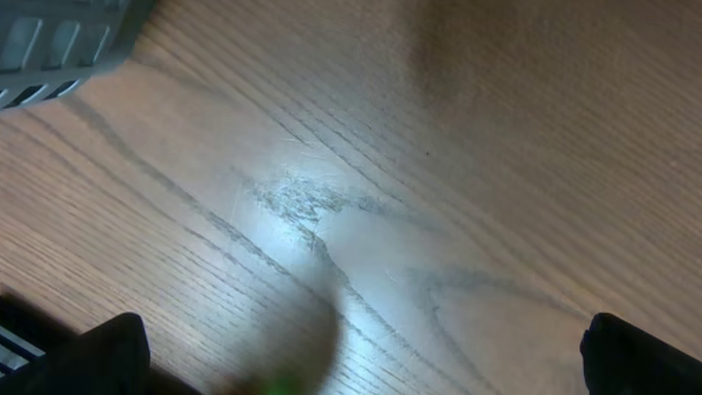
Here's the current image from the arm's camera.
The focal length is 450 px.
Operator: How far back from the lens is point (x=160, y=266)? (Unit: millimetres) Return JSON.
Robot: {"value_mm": 294}
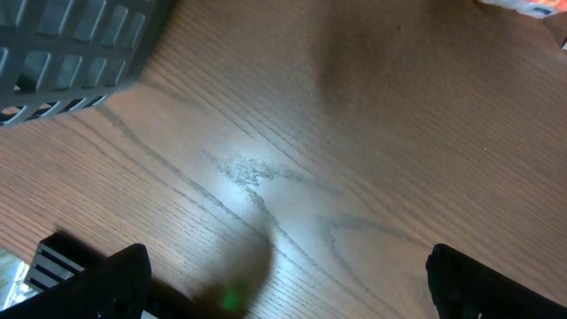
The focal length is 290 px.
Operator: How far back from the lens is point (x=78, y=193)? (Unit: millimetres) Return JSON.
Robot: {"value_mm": 295}
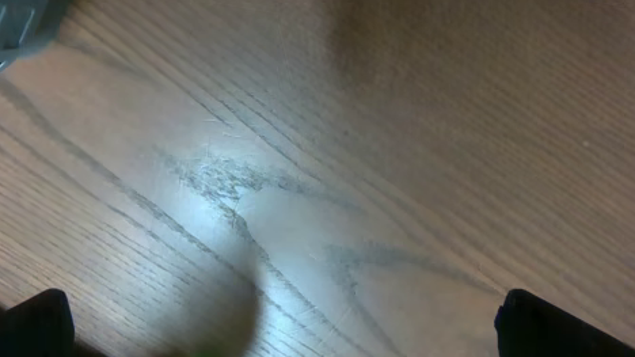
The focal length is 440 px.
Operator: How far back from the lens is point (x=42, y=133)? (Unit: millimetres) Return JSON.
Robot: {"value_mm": 260}
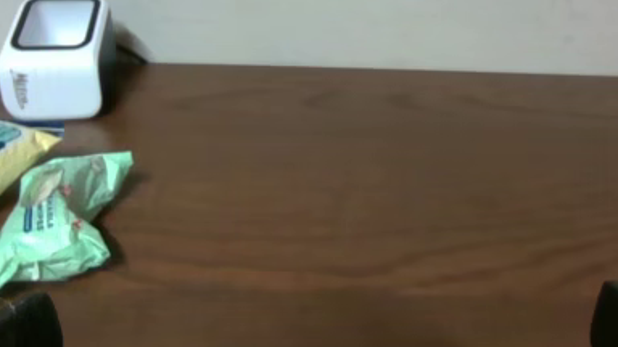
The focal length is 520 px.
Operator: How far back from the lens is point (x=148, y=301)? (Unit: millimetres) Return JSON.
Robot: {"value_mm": 313}
